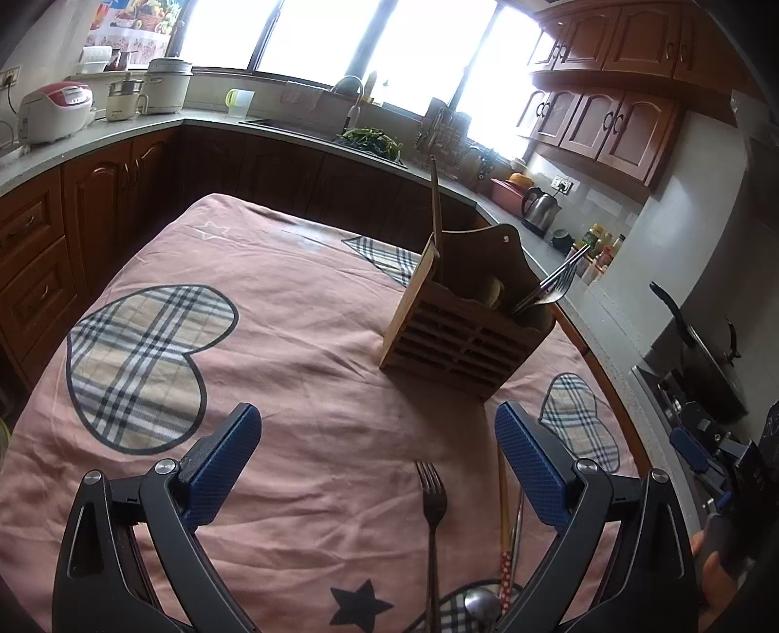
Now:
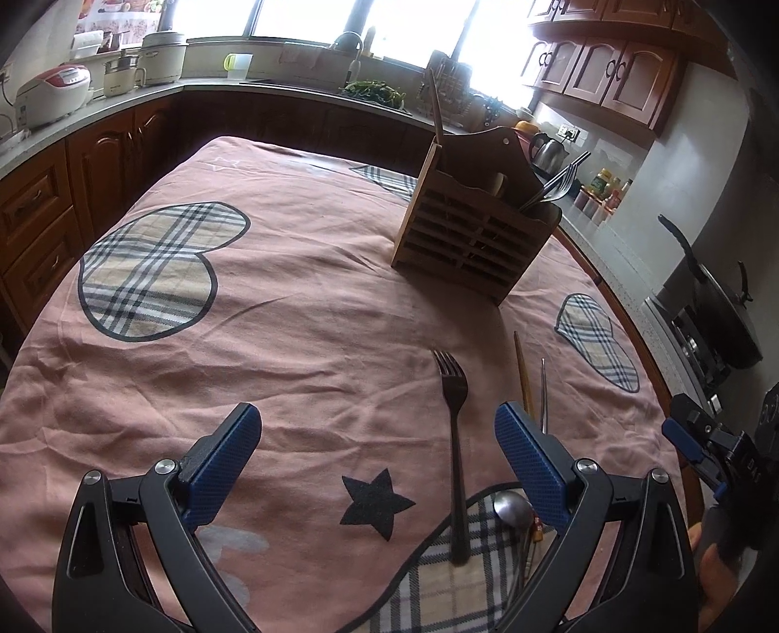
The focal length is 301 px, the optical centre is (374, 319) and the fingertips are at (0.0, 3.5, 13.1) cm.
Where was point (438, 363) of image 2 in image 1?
[420, 477]
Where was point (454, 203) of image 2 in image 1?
[448, 314]
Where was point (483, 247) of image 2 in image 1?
[473, 354]
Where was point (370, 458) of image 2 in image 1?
[354, 571]
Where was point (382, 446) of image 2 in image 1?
[366, 560]
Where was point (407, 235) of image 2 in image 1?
[398, 342]
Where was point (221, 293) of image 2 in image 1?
[210, 407]
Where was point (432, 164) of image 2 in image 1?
[429, 275]
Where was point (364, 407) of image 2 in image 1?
[350, 526]
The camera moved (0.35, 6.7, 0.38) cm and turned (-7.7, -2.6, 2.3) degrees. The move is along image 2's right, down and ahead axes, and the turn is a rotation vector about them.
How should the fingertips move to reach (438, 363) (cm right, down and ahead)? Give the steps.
Match in image 1: (420, 477)
Lens distortion: too large to triangulate
Estimated depth ~ 24.5 cm
Right of the camera = (x - centre x) * depth / focal length = (438 - 374) * 24.5 / 301 = 5.2 cm
Down from the camera = (y - centre y) * depth / focal length = (363 - 319) * 24.5 / 301 = 3.6 cm
From the fingertips = (right, down, depth) - fingertips = (5.2, 3.6, 24.5) - (0.0, 3.5, 13.1) = (5.2, 0.1, 11.4) cm
Between the fingers? no
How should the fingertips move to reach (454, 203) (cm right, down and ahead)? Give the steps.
Match in image 1: (448, 314)
Lens distortion: too large to triangulate
Estimated depth ~ 26.6 cm
Right of the camera ~ 7.7 cm
Down from the camera ~ -11.1 cm
From the fingertips = (right, down, depth) - fingertips = (7.7, -11.1, 26.6) - (0.0, 3.5, 13.1) = (7.7, -14.6, 13.5) cm
Between the fingers? no
